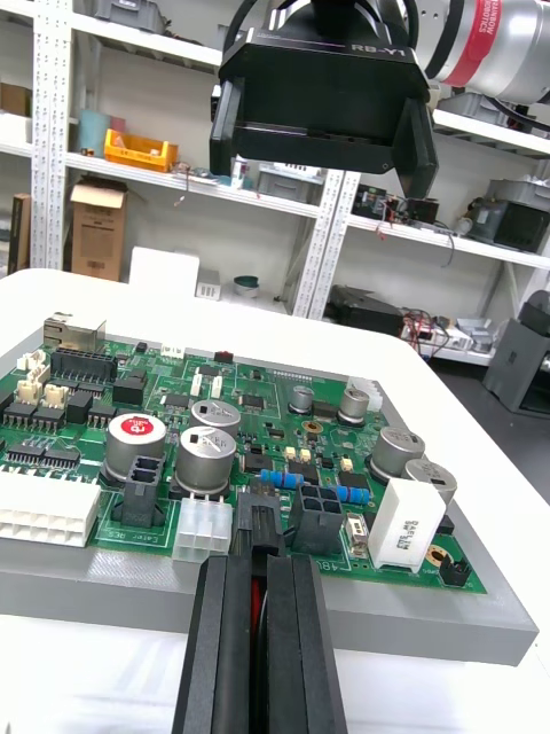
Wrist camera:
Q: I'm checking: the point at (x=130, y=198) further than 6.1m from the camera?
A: no
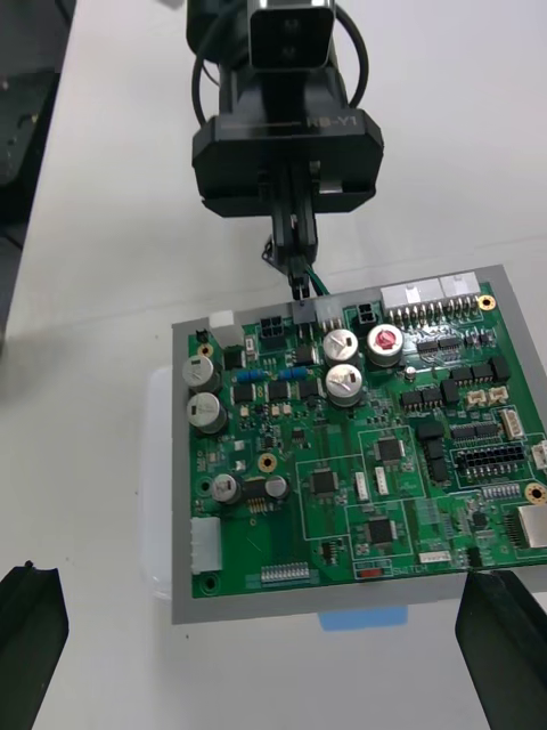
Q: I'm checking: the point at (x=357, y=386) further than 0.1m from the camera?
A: yes
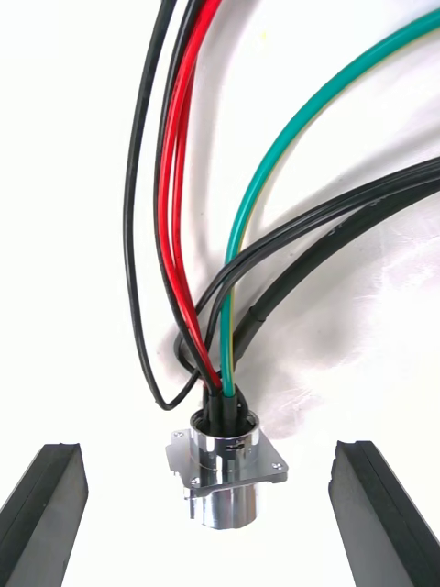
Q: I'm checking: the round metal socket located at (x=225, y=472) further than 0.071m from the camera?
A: yes
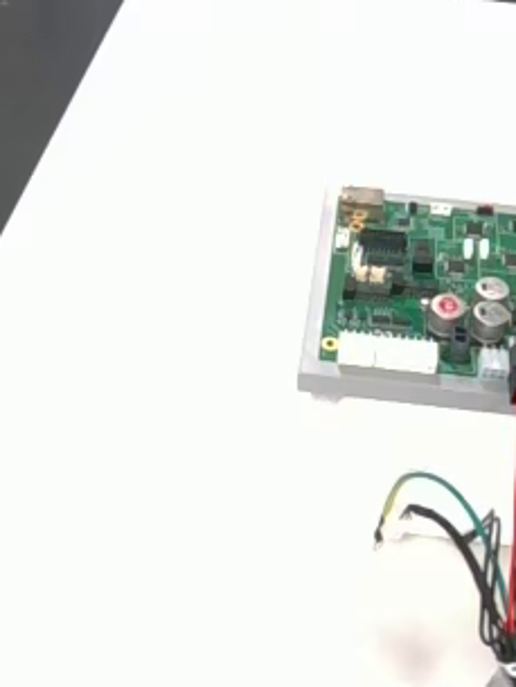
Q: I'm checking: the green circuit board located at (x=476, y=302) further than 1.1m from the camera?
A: no
